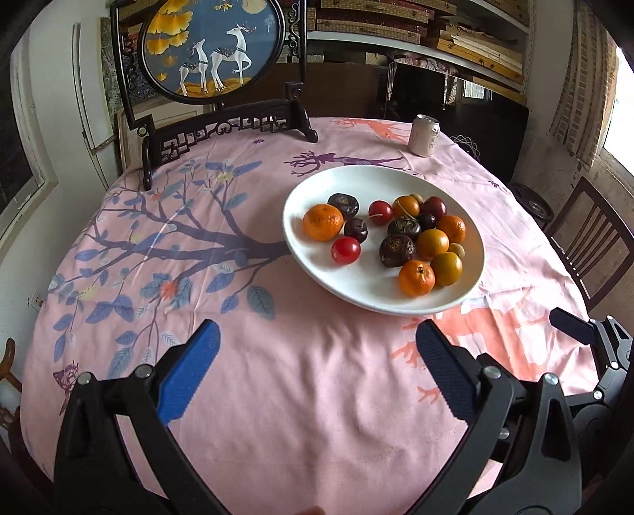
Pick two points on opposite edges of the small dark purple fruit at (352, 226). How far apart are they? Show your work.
True span ≈ 2.8 cm
Endpoints: (345, 223), (367, 234)
Apparent span = √((367 - 345)² + (234 - 223)²) = 25 px
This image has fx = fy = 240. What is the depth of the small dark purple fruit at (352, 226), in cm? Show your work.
Depth = focal length · true span / apparent span = 240 · 2.8 / 25 = 26.9 cm
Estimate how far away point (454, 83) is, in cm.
183.0
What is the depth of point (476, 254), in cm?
25.3
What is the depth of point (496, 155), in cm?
124.5
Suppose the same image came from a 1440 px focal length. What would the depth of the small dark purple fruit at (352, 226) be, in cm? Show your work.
Depth = focal length · true span / apparent span = 1440 · 2.8 / 25 = 161.3 cm
